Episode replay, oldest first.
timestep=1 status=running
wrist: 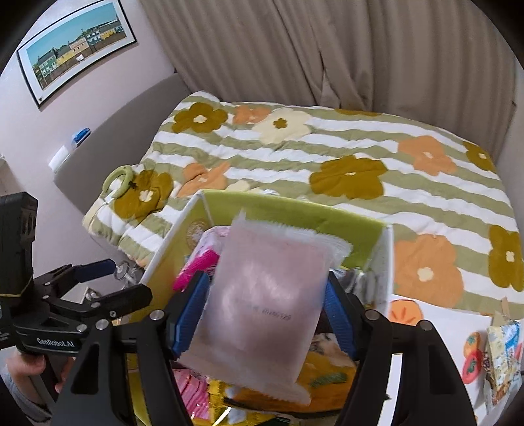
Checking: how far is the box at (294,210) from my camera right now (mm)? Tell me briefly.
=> About 231 mm from the camera.
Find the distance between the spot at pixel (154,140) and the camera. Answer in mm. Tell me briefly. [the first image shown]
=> 908 mm or so.
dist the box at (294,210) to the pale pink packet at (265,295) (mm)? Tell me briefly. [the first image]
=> Somewhere around 142 mm.
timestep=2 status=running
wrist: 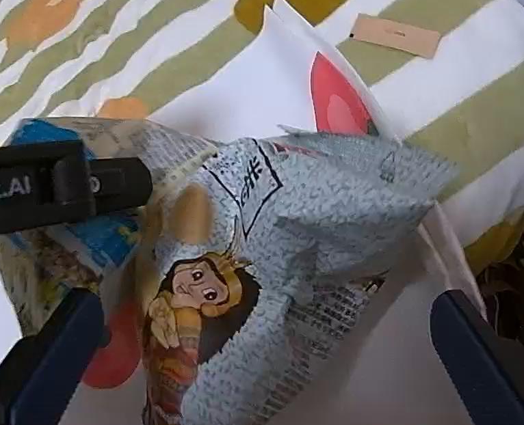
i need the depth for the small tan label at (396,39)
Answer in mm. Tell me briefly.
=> Estimated at 394 mm.
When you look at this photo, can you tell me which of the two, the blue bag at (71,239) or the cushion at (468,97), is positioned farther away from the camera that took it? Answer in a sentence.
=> That's the cushion.
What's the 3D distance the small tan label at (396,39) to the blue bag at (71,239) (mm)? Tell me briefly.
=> Estimated: 387 mm.
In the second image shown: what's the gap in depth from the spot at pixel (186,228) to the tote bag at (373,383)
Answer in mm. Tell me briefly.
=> Roughly 27 mm.
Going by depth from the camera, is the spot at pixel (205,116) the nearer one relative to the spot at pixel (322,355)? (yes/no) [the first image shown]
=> no
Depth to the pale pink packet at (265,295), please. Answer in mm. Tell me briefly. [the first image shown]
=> Roughly 105 mm.
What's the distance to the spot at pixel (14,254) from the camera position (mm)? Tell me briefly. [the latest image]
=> About 125 mm.
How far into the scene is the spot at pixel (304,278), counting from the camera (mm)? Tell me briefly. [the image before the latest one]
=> Approximately 107 mm.
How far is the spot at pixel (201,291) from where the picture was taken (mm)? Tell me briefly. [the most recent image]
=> Estimated at 107 mm.
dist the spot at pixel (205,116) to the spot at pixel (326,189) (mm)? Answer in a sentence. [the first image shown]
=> It's about 779 mm.
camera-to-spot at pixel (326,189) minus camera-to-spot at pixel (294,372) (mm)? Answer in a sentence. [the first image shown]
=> The gap is 516 mm.
